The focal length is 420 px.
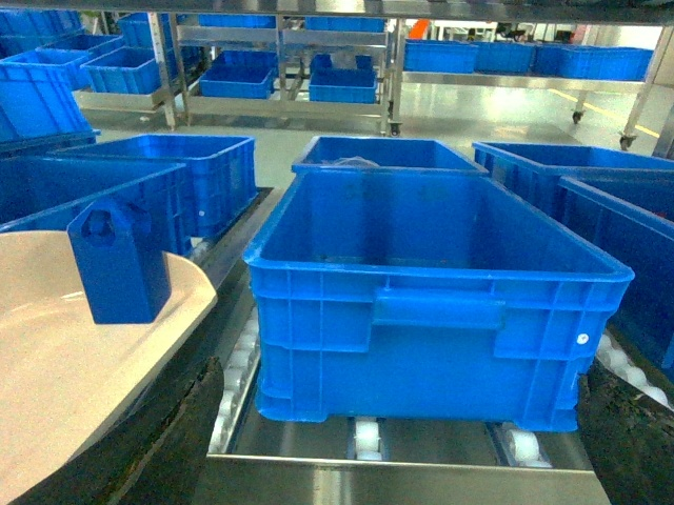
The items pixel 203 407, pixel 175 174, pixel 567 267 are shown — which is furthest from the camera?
pixel 175 174

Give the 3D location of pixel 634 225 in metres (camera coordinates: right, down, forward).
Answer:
(0.373, -0.043, 0.542)

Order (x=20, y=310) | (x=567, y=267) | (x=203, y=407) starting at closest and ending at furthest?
(x=203, y=407) → (x=20, y=310) → (x=567, y=267)

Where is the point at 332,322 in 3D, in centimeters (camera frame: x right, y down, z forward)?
(-1.2, 5.2, 34.7)

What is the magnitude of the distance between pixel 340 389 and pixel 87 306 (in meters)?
0.222

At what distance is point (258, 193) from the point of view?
118.1cm

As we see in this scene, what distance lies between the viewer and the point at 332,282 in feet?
1.085

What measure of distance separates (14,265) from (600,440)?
0.392 m

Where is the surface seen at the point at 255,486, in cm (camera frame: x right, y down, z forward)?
(-7.3, 18.4, 33.6)

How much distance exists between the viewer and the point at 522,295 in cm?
33.4

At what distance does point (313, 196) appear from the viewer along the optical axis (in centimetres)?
73.0

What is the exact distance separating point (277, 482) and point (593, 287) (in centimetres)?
29.3

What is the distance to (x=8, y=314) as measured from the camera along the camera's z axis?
0.322 metres

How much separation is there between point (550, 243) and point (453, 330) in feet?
0.640

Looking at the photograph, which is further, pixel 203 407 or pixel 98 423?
pixel 98 423

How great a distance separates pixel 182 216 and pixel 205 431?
0.715 m

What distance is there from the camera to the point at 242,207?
1.029m

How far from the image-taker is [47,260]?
0.335 metres

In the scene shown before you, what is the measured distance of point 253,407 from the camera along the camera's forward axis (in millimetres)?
451

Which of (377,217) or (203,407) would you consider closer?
(203,407)

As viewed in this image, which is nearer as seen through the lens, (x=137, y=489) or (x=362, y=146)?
(x=137, y=489)

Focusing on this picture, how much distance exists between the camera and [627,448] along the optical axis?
81 mm

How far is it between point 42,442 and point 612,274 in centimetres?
40.2
